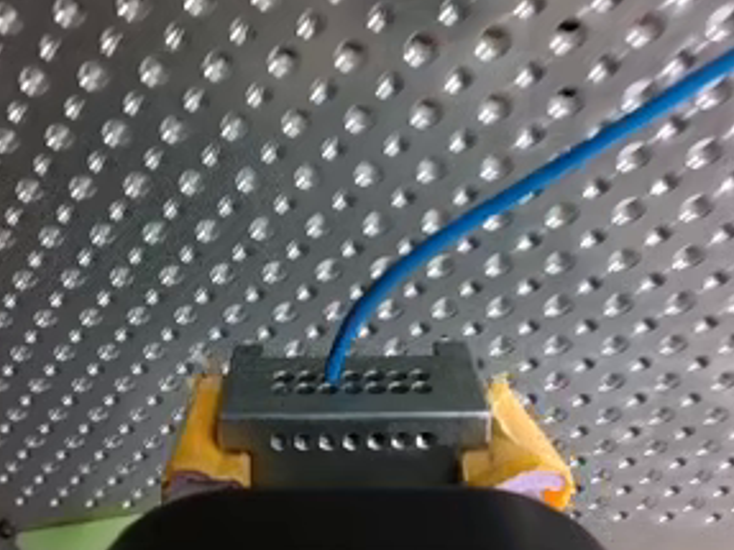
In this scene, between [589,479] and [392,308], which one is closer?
[392,308]

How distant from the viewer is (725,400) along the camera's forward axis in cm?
30.0

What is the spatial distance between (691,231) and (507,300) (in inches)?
2.54

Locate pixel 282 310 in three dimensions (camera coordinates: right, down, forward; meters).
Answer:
(-0.033, 0.014, 0.297)

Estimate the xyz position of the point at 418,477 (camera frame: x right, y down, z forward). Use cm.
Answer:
(0.8, 3.2, 12.2)

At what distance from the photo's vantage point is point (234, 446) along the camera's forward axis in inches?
4.63

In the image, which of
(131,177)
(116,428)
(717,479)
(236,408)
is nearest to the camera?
(236,408)

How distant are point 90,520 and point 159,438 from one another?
0.307 feet

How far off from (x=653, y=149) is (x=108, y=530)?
1.076 feet

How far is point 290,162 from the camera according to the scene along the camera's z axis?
25.1 cm

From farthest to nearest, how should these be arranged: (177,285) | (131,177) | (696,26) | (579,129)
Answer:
(177,285), (131,177), (579,129), (696,26)

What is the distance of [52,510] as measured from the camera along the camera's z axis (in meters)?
0.406

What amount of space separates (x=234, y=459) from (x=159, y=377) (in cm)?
22.0

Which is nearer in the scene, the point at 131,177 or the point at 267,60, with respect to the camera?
the point at 267,60

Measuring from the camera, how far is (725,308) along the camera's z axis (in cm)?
27.2

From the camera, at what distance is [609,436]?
1.052 ft

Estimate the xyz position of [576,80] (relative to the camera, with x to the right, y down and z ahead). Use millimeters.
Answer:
(60, -55, 224)

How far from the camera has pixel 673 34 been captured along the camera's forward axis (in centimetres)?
21.3

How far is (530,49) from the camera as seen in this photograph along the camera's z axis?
22.0 centimetres

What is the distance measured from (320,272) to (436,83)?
85 millimetres

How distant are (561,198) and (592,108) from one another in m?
0.031

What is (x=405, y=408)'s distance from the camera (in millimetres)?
118

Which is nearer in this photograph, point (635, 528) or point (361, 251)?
point (361, 251)
